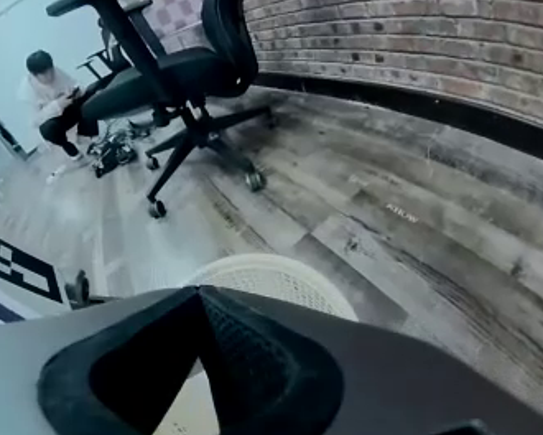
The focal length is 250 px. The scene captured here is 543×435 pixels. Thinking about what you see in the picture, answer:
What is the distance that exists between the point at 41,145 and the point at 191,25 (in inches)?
130.74

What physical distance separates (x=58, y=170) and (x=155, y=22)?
63.52 inches

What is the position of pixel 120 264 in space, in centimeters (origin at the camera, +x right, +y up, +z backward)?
(-49.7, -18.0, -74.7)

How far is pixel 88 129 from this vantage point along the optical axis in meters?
1.661

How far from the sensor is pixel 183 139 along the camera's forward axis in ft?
2.933

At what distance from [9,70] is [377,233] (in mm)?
4367

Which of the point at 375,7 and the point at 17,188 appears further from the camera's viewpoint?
the point at 17,188

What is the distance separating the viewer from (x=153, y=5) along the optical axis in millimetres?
827

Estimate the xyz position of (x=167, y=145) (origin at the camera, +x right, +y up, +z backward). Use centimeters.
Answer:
(-45.9, 31.4, -100.0)

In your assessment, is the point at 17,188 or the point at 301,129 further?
the point at 17,188

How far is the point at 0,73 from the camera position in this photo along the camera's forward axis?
5.500 ft

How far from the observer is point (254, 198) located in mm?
798

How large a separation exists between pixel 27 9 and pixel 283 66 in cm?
372.0

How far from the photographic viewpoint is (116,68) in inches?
77.95

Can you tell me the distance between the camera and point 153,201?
829 mm

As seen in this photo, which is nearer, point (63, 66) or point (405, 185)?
point (405, 185)

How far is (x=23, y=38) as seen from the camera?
1653 millimetres

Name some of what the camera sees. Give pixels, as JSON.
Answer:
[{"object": "white printed paper cup", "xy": [183, 425]}, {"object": "bin", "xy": [282, 285]}]
